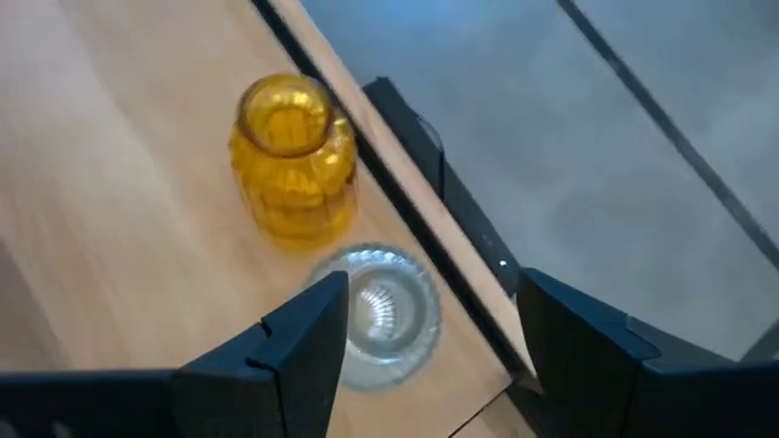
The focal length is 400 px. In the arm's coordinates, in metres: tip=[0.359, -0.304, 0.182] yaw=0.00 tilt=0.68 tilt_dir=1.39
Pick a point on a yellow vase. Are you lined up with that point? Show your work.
Yellow vase: at (293, 151)
Going straight down, the gripper lands at: (408, 302)
Error right in the image ≈ -0.046 m
Error up in the image ≈ 0.052 m
Image right, in the arm's axes = (cos(yaw), sin(yaw)) = (cos(0.00), sin(0.00)) = (1.000, 0.000)
Image up, in the arm's axes = (-sin(yaw), cos(yaw)) = (0.000, 1.000)
Move = error right · image right + error up · image up = -0.046 · (1.000, 0.000) + 0.052 · (0.000, 1.000) = (-0.046, 0.052) m
Target = tip + move = (0.359, -0.304) + (-0.046, 0.052) = (0.313, -0.252) m
Length of the move = √((-0.046)² + 0.052²) = 0.069 m
Lined up (within 0.02 m)? 0.069 ≥ 0.02, so no
